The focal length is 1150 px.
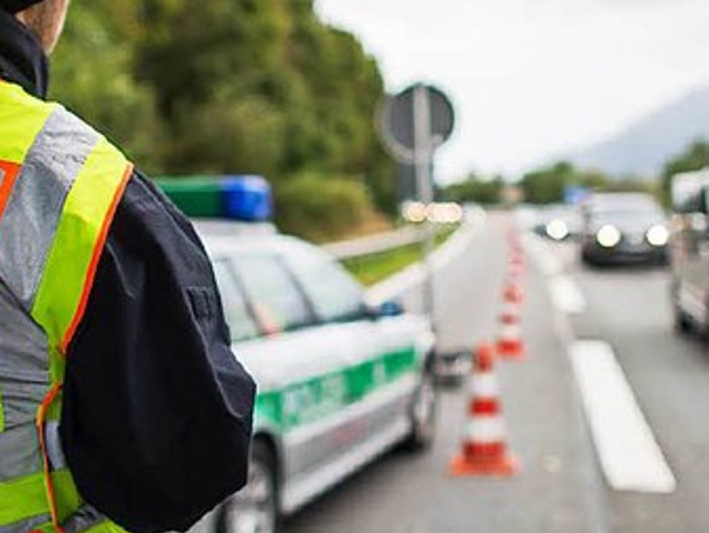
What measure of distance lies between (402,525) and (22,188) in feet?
14.2

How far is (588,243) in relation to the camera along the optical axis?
86.9 ft

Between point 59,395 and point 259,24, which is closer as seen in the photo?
point 59,395

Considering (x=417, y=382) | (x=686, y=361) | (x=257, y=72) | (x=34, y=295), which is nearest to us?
(x=34, y=295)

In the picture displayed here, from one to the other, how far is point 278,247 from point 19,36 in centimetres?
414

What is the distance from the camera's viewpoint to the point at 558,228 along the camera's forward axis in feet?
152

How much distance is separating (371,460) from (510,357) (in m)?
5.56

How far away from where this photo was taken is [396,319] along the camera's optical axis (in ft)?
22.3

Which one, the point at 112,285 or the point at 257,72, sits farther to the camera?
the point at 257,72

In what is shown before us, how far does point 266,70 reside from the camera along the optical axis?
40.9m

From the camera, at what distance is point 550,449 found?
7.26 m

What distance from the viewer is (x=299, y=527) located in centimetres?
546

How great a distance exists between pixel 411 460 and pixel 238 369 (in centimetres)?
557

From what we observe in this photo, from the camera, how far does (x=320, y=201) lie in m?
37.3

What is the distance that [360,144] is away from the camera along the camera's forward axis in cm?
6754

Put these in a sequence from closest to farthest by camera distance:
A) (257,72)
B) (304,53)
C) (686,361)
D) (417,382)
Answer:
(417,382)
(686,361)
(257,72)
(304,53)

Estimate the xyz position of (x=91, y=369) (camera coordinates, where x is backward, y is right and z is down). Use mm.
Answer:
(-1410, -328, 128)

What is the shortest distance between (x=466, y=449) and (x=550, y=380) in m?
3.58

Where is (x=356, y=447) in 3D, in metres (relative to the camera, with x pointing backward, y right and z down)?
(-6.02, 0.01, 0.95)

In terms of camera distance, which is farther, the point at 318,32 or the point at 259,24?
the point at 318,32

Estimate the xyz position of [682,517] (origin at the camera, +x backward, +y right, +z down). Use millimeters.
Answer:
(-5576, 1571, 1203)

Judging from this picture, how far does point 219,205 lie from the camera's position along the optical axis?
233 inches

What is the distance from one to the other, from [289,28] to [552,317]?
1562 inches
